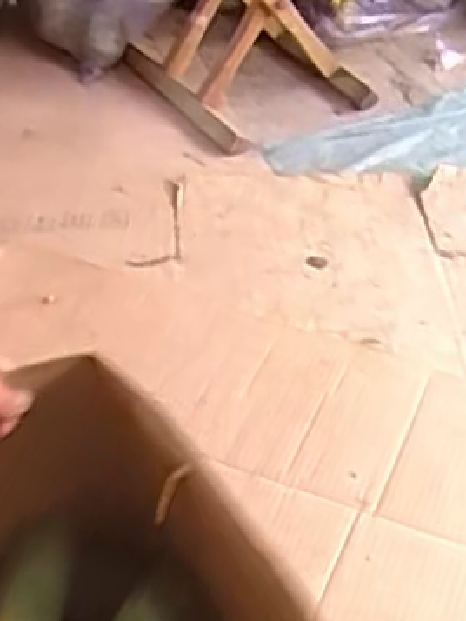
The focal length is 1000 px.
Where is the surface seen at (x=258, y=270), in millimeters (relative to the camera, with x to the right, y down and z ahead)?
(30, -47, 1167)

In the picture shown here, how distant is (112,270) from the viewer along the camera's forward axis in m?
1.190

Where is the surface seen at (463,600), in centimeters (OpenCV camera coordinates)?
(19.8, 25.0, 85.1)

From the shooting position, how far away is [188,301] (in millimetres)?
1138

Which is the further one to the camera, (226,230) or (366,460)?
(226,230)

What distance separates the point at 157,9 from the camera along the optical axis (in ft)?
5.529

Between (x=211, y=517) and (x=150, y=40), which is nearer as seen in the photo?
(x=211, y=517)

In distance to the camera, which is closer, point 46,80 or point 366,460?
point 366,460

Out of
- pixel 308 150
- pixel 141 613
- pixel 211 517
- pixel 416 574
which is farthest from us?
pixel 308 150

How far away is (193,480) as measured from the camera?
0.633m

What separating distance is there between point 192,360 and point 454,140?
0.595 meters

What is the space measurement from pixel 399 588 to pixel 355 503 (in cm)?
9.8

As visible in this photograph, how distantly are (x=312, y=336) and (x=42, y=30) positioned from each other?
82.4 cm

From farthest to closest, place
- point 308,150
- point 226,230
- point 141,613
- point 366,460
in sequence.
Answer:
1. point 308,150
2. point 226,230
3. point 366,460
4. point 141,613

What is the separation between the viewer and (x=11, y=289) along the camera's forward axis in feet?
3.796

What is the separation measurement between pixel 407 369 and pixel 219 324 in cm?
21.4

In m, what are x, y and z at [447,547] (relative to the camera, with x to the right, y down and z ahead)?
(0.194, 0.214, 0.894)

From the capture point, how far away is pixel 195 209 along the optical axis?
127.4 cm

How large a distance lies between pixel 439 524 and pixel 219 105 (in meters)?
0.786

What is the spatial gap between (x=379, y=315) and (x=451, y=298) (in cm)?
9.6

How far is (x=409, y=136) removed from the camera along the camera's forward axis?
1.435m

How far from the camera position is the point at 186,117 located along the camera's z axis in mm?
1460

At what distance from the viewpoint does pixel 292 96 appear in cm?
152.6
